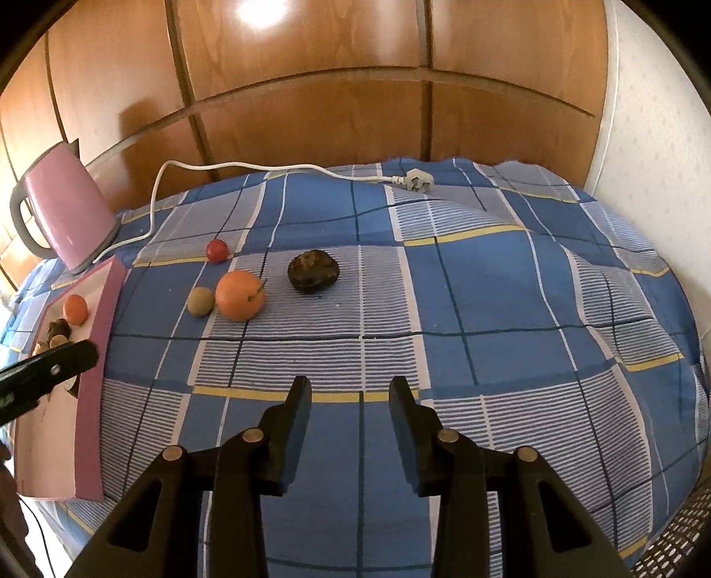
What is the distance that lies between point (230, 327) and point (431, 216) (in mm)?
217

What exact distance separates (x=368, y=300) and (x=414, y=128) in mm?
329

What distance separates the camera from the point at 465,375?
17.0 cm

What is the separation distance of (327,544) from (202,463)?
9.7 cm

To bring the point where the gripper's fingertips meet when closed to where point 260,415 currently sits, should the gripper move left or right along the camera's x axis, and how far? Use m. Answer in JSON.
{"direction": "left", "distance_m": 0.059}

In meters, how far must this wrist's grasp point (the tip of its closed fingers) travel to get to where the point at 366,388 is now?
0.04

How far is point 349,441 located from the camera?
149 mm

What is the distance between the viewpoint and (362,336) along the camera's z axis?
19.7 centimetres

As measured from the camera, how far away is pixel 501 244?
224 millimetres

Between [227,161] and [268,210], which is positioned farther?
[227,161]

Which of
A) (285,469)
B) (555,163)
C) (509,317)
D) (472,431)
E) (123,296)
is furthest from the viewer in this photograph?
(555,163)

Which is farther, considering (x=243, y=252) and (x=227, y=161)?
(x=227, y=161)

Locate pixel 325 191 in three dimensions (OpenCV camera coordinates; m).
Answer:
(-0.028, -0.143, 0.305)

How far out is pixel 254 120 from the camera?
13.54 inches

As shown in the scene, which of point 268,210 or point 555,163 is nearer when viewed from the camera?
point 268,210

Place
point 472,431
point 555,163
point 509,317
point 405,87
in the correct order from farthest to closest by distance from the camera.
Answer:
point 555,163
point 405,87
point 509,317
point 472,431

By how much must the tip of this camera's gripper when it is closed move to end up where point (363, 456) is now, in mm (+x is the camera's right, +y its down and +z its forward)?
(7, 48, 13)

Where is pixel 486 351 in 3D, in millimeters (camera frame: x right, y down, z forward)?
(99, 29, 180)

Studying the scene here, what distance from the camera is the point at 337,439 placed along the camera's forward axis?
0.493 ft

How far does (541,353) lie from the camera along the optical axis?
0.17 meters

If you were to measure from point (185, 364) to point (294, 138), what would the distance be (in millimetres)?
375

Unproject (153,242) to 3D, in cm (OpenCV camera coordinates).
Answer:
(-28.3, -9.7, 31.0)

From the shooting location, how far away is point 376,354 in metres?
0.19

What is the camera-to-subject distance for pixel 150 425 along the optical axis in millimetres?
153

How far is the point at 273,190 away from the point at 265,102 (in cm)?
16.6

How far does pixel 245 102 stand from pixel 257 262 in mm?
296

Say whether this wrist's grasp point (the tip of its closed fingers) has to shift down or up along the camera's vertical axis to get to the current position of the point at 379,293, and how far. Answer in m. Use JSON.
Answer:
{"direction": "up", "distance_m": 0.051}
